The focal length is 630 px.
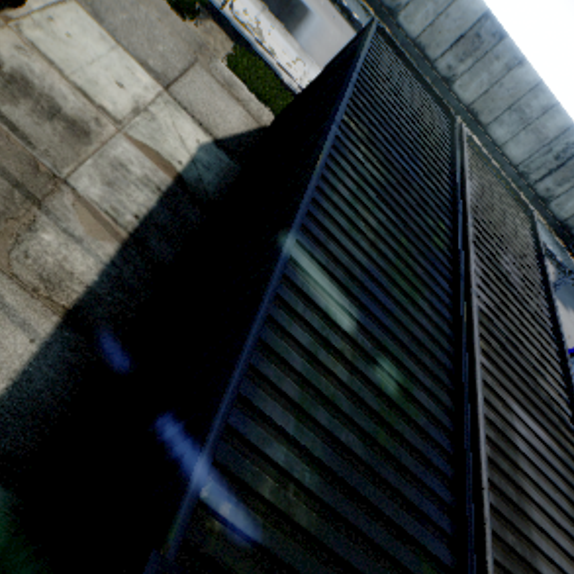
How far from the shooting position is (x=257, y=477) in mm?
3696

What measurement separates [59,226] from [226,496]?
5.49m

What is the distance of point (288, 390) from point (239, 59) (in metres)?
12.0

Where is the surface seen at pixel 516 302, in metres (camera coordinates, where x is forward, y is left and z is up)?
(9.66, -3.47, -0.29)

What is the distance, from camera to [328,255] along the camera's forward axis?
19.9ft

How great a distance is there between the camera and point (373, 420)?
5013mm

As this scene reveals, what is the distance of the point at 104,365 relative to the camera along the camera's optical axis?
281 inches

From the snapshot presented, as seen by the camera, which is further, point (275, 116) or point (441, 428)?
point (275, 116)

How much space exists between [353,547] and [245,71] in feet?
41.9

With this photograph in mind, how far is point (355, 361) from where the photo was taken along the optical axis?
208 inches

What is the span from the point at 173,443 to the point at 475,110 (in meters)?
28.1

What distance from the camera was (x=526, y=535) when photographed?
5.74 m

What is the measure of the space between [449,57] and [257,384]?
26992mm

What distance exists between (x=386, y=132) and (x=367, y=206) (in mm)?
2652

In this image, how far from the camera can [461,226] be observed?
9.32 meters

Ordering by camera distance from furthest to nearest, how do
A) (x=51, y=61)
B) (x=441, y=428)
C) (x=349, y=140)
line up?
(x=51, y=61) → (x=349, y=140) → (x=441, y=428)

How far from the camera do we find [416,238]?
26.6 ft

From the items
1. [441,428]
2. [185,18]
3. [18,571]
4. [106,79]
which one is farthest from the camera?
[185,18]

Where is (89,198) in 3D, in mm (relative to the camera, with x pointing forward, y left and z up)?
(8615, 2678, 1138)

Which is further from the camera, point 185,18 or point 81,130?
point 185,18

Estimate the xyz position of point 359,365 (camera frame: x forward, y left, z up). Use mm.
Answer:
(5302, -613, -691)

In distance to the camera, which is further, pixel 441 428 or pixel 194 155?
pixel 194 155

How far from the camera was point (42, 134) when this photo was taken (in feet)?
28.5
